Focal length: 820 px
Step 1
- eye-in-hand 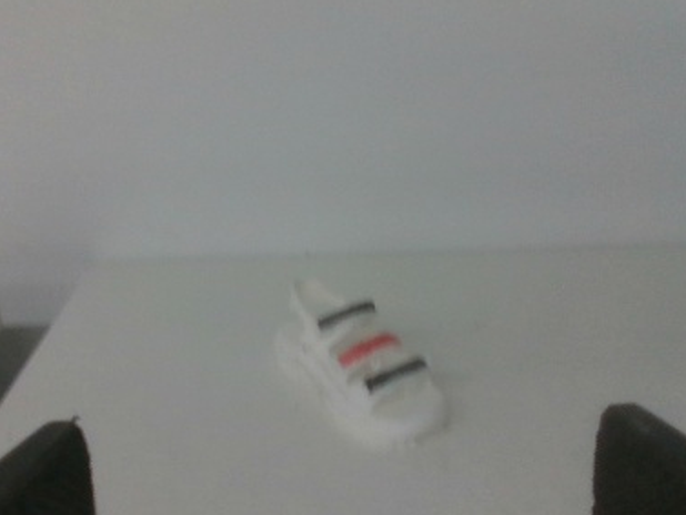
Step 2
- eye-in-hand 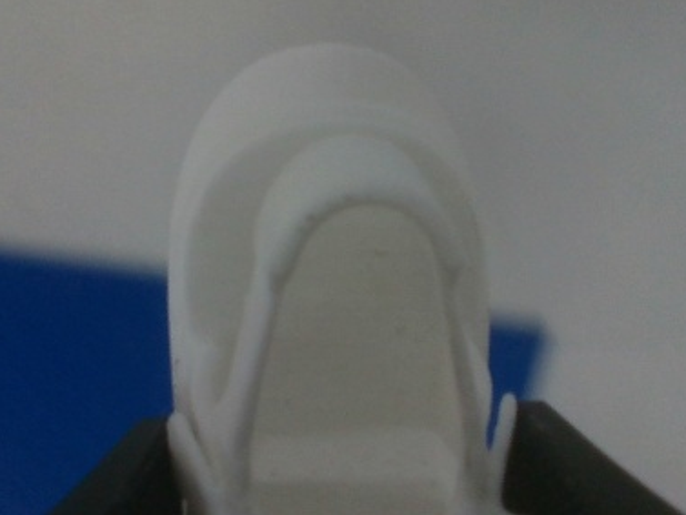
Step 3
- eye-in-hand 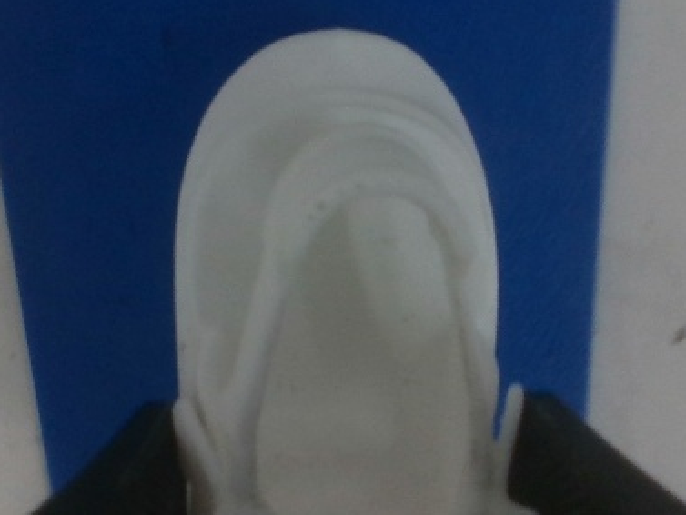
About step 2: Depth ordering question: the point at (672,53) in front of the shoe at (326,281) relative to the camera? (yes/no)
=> no
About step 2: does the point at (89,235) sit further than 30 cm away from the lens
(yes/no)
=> no
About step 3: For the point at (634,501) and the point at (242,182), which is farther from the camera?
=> the point at (242,182)
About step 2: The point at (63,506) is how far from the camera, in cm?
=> 8.9 cm
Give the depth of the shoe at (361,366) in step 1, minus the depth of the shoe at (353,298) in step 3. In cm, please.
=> 29.2 cm
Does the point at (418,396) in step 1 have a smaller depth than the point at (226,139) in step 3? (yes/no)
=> no
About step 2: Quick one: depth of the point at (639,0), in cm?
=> 20.7 cm
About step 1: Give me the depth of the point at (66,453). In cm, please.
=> 10.5 cm
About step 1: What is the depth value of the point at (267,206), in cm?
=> 63.3 cm
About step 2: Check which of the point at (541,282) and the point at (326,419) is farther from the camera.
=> the point at (541,282)
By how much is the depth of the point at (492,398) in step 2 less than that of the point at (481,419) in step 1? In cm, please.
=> 21.9 cm
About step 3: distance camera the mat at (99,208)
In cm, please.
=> 15.5 cm
